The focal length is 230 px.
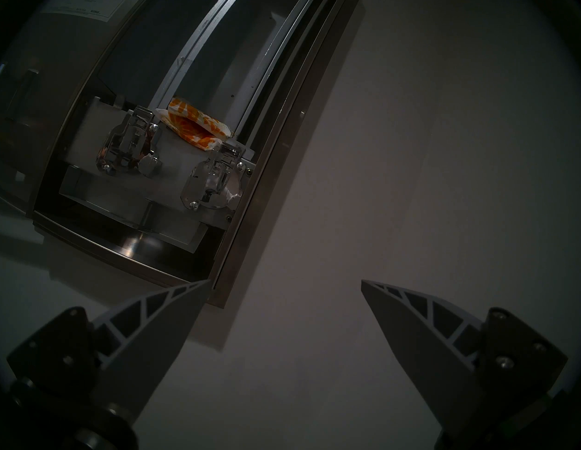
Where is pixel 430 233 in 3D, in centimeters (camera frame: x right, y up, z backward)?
(26.1, -1.6, -40.1)

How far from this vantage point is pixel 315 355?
15.16 inches

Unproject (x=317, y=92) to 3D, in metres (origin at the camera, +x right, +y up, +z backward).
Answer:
(0.047, 0.226, -0.366)

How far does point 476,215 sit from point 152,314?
21.79 inches

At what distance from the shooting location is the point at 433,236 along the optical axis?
40.1 centimetres

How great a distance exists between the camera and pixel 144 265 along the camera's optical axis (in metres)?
0.27

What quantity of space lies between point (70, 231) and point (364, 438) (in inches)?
26.06

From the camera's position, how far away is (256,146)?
0.32 metres

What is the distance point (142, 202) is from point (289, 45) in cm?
32.4

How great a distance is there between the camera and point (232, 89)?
0.38 metres

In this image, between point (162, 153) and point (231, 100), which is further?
point (231, 100)

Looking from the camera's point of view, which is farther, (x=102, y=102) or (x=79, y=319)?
(x=102, y=102)

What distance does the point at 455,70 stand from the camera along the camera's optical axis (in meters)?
0.41

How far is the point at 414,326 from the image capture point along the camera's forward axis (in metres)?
0.07

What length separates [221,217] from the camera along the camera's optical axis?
0.29 meters

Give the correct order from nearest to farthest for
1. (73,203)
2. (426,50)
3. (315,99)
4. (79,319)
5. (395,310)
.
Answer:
(79,319), (395,310), (73,203), (315,99), (426,50)

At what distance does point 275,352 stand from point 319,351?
80mm

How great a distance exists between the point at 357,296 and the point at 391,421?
321 mm

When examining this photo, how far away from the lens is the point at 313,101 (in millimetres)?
365

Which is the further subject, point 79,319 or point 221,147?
point 221,147

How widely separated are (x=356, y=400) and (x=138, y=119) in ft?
1.98

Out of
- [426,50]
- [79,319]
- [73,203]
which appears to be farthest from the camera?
[426,50]

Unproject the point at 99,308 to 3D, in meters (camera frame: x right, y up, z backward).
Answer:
(-0.298, -0.131, -0.302)
